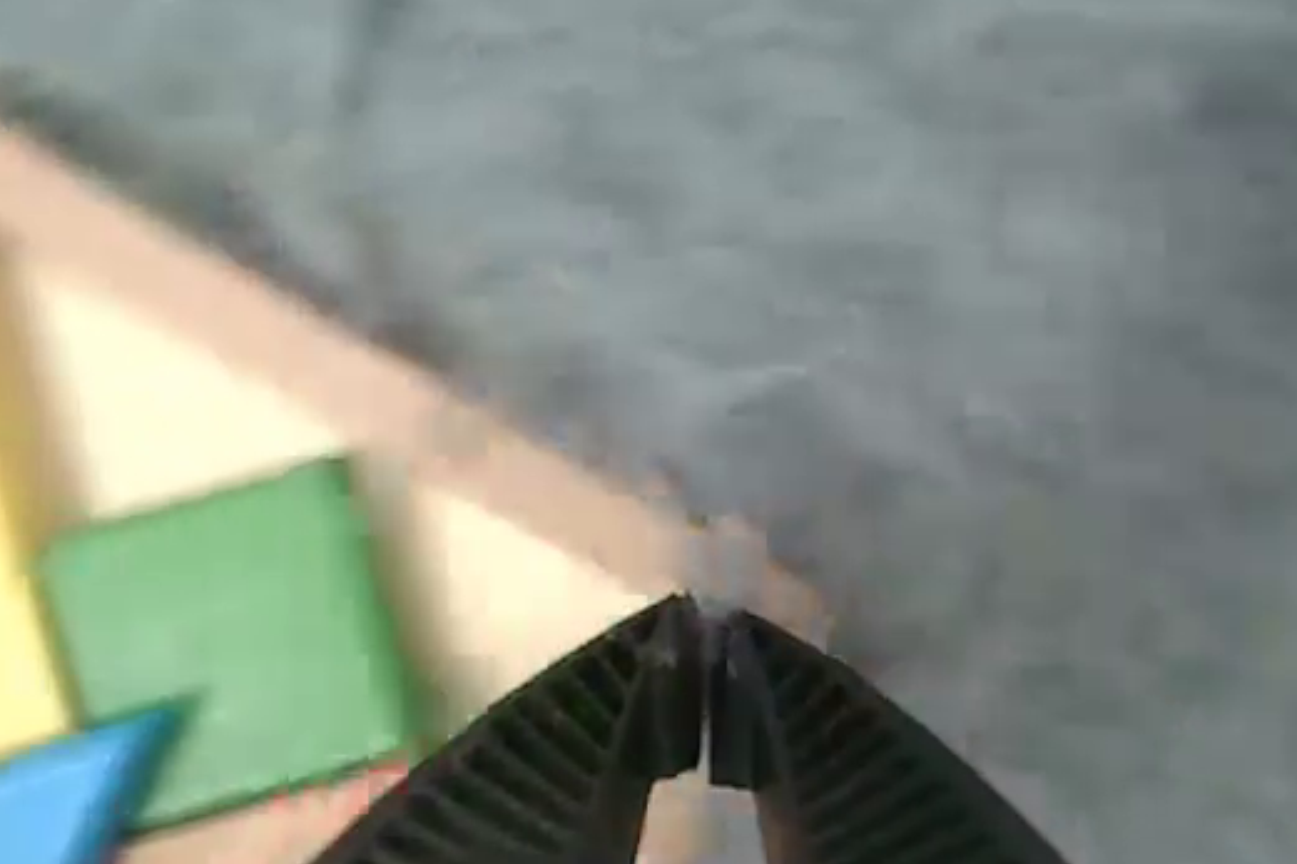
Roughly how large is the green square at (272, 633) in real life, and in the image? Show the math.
Real size ≈ 3.9 cm
Endpoints: (73, 692), (388, 600)
Apparent size = sqrt((388 - 73)^2 + (692 - 600)^2) = 328 px
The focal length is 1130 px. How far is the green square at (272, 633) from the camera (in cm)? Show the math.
Distance = focal length * real size / apparent size = 1130 * 3.9 / 328 = 13.4 cm
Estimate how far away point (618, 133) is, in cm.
14.3
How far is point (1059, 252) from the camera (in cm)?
14.4
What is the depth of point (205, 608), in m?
0.134
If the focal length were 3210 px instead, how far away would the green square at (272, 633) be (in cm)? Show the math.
Distance = focal length * real size / apparent size = 3210 * 3.9 / 328 = 38.2 cm
